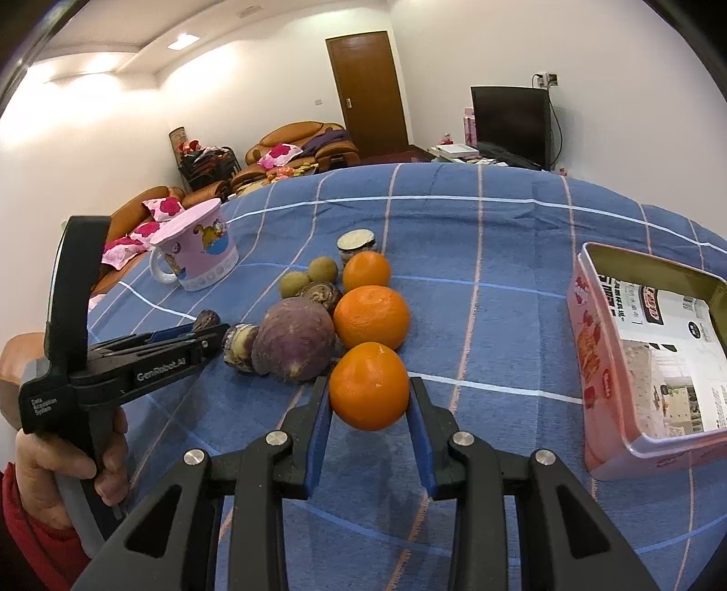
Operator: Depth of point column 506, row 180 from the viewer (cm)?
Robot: Looking through the camera, point column 506, row 180 is about 22.1 cm away.
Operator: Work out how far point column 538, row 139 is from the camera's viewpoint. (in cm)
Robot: Point column 538, row 139 sits 101.8 cm from the camera.
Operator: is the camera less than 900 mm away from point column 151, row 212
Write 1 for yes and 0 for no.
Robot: 0
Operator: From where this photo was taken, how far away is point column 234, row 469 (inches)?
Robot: Seen from the camera, point column 234, row 469 lies at a depth of 2.6 in.
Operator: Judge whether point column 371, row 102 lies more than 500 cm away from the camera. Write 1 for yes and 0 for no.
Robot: 0
